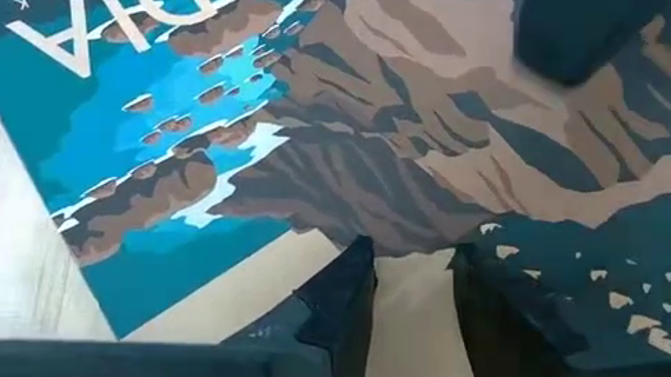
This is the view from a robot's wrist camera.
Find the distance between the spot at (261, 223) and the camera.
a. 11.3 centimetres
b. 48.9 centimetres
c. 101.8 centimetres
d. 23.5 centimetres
a. 11.3 centimetres
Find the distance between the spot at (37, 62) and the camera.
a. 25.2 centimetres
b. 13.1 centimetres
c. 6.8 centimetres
b. 13.1 centimetres
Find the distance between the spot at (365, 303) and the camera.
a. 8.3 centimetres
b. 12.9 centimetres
a. 8.3 centimetres
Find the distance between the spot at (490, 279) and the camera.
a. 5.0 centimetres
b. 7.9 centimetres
b. 7.9 centimetres
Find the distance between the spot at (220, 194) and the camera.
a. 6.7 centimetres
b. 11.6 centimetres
b. 11.6 centimetres
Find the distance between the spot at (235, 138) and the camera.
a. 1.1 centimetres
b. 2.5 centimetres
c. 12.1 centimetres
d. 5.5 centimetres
c. 12.1 centimetres
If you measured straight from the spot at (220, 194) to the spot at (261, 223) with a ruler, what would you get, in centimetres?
1.4 centimetres
